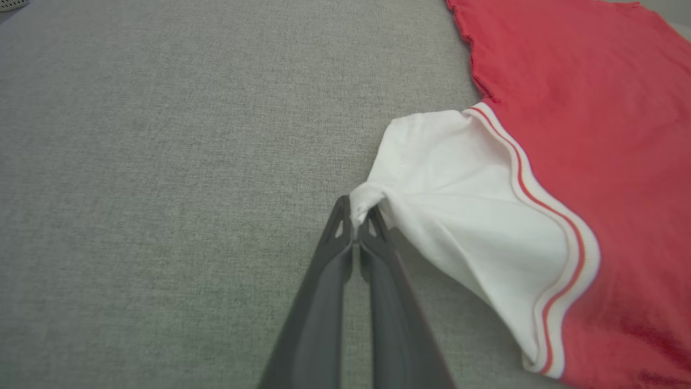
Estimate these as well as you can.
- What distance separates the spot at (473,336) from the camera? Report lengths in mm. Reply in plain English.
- Around 117 mm.
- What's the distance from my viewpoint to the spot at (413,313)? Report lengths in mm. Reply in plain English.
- Approximately 61 mm.
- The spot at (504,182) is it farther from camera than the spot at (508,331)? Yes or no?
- yes
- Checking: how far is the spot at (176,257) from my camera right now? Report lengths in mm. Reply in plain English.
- That's 118 mm.
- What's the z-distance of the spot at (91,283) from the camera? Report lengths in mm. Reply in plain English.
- Close to 110 mm.
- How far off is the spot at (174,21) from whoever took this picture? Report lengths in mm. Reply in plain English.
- The spot at (174,21) sits about 200 mm away.
